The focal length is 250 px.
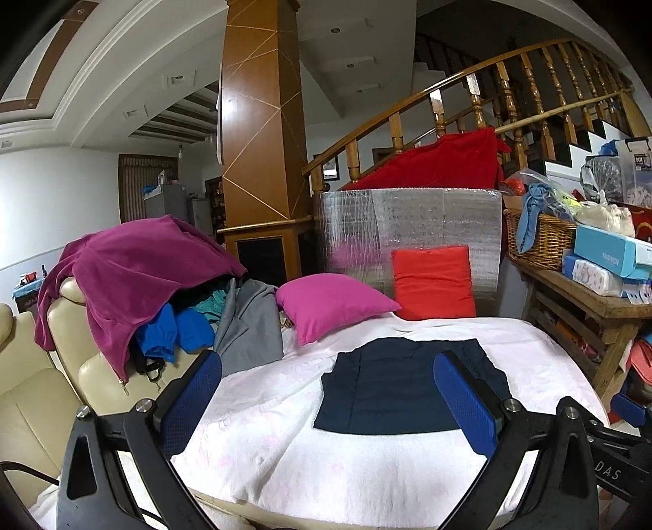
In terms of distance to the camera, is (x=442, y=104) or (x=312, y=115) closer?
(x=442, y=104)

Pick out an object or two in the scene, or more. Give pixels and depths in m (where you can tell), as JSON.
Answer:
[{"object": "dark navy garment", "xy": [407, 387], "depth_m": 0.536}, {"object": "cream sofa", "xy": [36, 391]}]

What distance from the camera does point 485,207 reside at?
1.02 meters

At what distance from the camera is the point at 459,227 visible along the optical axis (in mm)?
1122

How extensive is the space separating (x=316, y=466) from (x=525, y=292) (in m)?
1.39

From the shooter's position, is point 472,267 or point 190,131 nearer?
point 472,267

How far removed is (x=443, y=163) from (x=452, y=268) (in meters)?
0.53

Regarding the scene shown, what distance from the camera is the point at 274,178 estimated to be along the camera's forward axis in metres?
1.10

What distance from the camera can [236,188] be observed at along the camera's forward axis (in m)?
1.16

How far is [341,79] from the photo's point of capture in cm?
286.1

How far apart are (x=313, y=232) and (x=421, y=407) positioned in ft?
3.52

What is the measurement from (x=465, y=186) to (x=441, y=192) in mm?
137

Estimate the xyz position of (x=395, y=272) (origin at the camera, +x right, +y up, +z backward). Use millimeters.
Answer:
(346, 38, -1210)

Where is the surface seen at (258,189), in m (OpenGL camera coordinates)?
(-0.331, 0.441, -1.134)

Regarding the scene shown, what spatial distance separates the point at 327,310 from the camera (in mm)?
828

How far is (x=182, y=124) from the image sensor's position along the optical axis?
3.09 meters

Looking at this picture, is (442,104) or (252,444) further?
(442,104)

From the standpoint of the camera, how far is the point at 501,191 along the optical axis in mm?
874
